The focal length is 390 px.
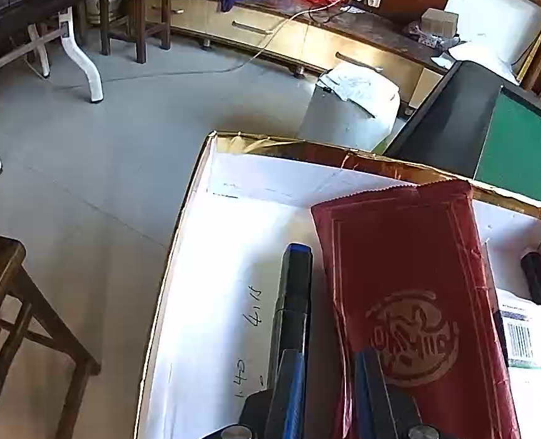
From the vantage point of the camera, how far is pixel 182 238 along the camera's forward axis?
14.3 cm

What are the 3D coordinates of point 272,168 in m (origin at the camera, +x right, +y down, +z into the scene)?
(0.001, -0.025, 0.186)

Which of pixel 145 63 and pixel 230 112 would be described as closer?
pixel 230 112

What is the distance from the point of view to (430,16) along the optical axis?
1535mm

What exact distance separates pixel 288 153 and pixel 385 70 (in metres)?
1.589

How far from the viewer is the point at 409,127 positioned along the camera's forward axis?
30.6cm

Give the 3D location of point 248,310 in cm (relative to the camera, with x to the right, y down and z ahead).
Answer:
(-1.0, 3.9, 16.1)

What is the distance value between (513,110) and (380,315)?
0.399 meters

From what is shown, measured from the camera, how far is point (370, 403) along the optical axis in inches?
3.30

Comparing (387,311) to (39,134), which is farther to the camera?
(39,134)

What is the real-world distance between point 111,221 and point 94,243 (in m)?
0.093

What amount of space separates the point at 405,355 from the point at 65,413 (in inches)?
35.40

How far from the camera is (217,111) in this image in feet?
5.028

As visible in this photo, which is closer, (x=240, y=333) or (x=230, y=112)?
(x=240, y=333)

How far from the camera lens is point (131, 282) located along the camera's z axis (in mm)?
991

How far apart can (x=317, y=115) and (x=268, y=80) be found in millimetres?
669

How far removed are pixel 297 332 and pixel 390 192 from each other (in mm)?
82

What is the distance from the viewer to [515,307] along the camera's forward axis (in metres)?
0.146

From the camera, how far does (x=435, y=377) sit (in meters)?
0.113

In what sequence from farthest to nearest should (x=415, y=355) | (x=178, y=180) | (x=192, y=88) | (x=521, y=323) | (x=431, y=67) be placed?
(x=192, y=88)
(x=431, y=67)
(x=178, y=180)
(x=521, y=323)
(x=415, y=355)

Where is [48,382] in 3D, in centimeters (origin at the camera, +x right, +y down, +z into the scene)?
(-56.5, 37.3, 77.0)

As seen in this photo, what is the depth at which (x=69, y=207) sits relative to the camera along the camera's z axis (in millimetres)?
1140

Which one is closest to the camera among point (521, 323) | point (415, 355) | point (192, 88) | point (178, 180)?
point (415, 355)
